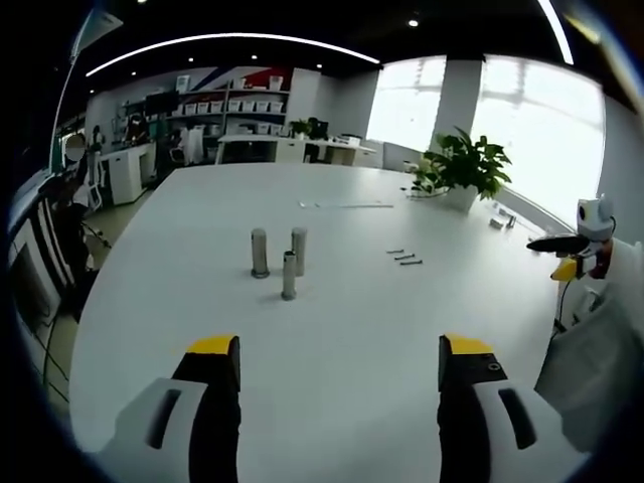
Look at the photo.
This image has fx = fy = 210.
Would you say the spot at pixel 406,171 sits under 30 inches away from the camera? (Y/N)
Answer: N
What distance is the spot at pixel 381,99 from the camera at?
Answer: About 136.4 inches
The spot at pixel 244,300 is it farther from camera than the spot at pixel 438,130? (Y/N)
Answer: N
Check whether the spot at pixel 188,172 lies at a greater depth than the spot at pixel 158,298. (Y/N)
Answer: Y
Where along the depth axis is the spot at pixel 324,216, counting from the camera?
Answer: About 19.1 inches
